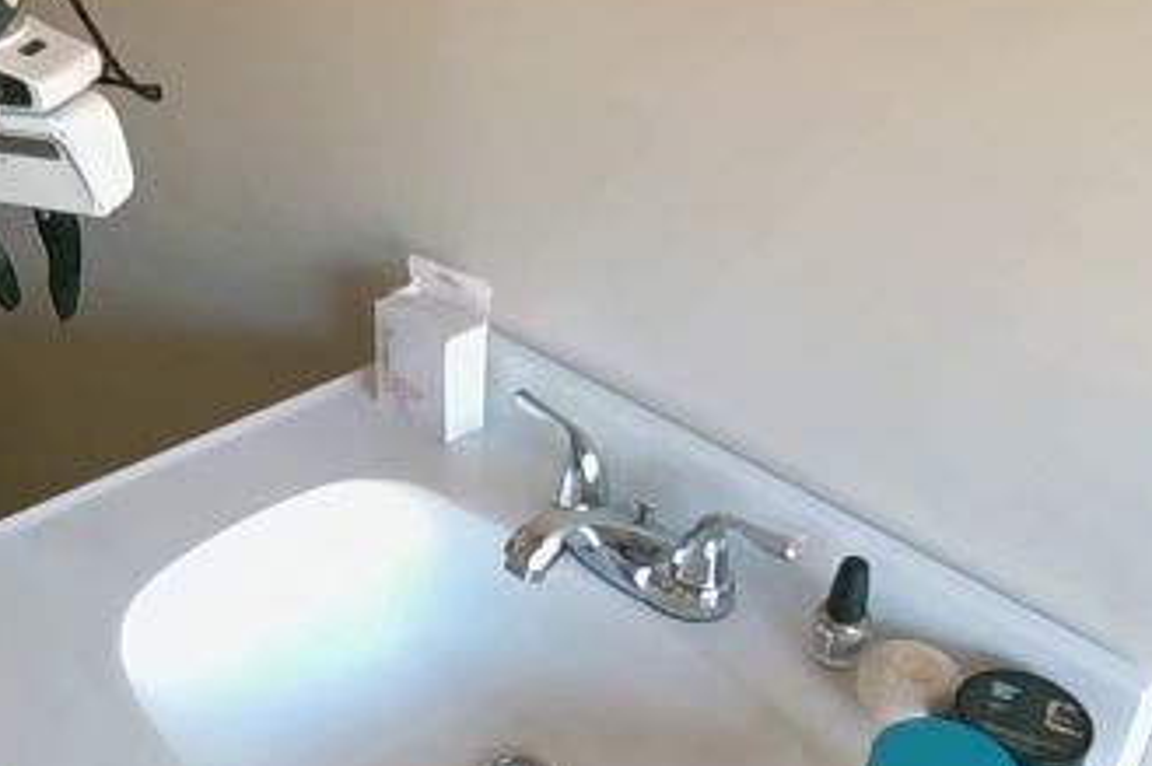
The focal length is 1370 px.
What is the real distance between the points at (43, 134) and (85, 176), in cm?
3.8
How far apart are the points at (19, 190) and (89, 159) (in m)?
0.075
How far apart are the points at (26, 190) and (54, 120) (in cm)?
7.5
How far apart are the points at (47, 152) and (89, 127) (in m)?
0.039
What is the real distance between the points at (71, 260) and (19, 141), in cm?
10.2
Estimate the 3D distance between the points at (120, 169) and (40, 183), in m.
0.056
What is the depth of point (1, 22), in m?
0.784
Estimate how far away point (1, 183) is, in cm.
93.3
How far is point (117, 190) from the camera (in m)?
0.915
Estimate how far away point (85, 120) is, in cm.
88.4
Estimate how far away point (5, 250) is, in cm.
100.6
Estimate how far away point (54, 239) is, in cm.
95.6
